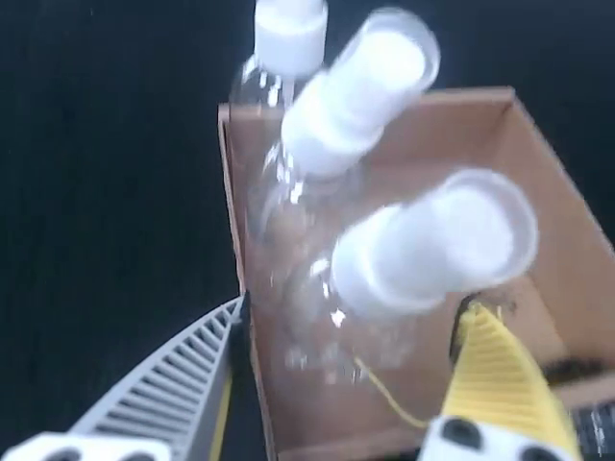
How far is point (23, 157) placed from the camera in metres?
0.255

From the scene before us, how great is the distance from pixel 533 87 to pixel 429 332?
9.23 inches

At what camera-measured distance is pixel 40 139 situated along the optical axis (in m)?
0.264

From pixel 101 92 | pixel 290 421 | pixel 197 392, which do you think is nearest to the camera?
pixel 197 392

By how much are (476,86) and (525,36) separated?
3.64 inches

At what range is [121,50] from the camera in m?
0.315

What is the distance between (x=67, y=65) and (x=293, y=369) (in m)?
0.256

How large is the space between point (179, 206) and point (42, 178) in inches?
3.13

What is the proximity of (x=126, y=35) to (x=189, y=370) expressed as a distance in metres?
0.305

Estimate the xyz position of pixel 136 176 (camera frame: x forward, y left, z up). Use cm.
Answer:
(25.6, 9.4, 3.0)

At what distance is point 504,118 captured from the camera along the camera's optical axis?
25.0cm

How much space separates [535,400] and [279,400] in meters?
0.132

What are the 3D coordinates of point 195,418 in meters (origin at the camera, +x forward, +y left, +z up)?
(0.086, 0.020, -0.038)

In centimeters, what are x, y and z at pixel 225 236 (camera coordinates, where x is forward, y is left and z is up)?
(23.9, 3.9, -0.5)

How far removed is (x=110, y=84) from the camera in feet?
0.971

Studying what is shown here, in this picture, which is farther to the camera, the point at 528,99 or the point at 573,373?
the point at 528,99

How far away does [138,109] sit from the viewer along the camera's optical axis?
11.26 inches

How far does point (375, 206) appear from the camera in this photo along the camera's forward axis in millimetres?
255

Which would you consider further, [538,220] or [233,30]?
[233,30]

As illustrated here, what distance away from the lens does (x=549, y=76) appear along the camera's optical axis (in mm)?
352

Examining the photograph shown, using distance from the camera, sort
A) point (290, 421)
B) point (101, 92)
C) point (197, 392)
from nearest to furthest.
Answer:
1. point (197, 392)
2. point (290, 421)
3. point (101, 92)

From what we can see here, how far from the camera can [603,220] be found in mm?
276
